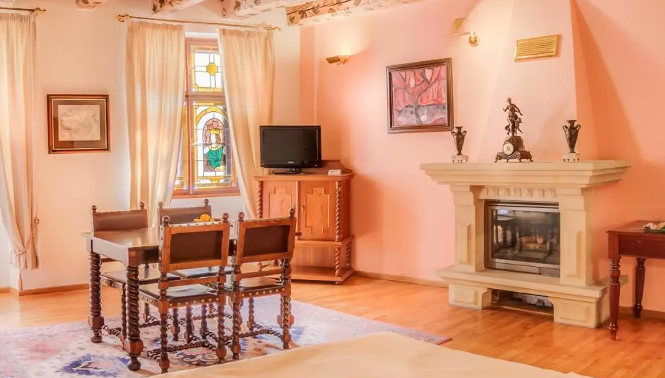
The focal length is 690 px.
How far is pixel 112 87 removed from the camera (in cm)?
687

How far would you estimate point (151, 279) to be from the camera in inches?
176

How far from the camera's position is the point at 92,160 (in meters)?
6.79

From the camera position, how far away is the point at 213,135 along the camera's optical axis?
7.71 meters

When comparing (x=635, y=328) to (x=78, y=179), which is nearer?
(x=635, y=328)

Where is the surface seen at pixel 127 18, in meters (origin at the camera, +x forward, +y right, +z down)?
(6.90, -2.08, -1.72)

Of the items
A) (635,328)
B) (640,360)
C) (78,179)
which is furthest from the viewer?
(78,179)

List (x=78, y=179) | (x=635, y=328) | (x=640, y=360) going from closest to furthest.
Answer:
(x=640, y=360) < (x=635, y=328) < (x=78, y=179)

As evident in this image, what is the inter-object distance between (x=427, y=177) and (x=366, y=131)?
0.93 m

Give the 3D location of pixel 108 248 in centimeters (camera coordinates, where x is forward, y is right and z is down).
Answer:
(437, -144, 39)

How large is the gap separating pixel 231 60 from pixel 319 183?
1689 mm

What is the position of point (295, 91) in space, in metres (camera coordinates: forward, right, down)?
(8.03, -0.44, -1.14)

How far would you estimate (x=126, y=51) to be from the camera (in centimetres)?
686

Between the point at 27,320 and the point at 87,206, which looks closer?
the point at 27,320

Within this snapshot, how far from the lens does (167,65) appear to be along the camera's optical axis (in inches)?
278

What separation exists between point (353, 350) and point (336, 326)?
274cm

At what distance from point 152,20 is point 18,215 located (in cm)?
238

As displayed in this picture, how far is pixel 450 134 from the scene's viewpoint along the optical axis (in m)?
6.70

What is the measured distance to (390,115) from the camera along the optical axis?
712cm

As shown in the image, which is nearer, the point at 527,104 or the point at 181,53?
the point at 527,104

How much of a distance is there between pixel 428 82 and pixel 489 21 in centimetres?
83

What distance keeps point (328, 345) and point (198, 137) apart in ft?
17.6

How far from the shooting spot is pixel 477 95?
21.2 feet
